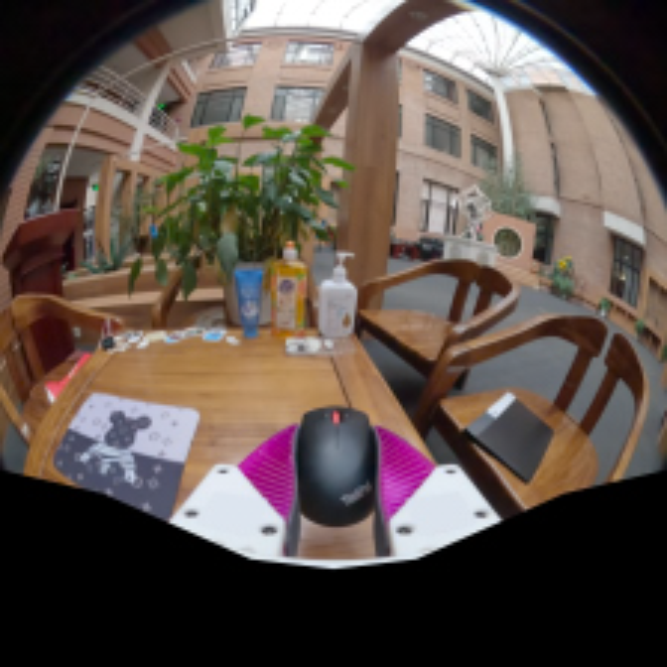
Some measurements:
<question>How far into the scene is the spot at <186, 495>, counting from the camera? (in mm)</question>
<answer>213 millimeters</answer>
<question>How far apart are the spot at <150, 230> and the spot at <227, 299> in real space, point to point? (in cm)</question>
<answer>580.3 centimeters</answer>
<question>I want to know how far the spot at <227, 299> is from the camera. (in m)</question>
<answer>0.990 meters</answer>
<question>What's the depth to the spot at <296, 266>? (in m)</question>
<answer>0.550 meters</answer>
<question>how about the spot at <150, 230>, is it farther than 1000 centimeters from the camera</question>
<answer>no</answer>
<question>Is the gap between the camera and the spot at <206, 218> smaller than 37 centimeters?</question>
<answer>no</answer>
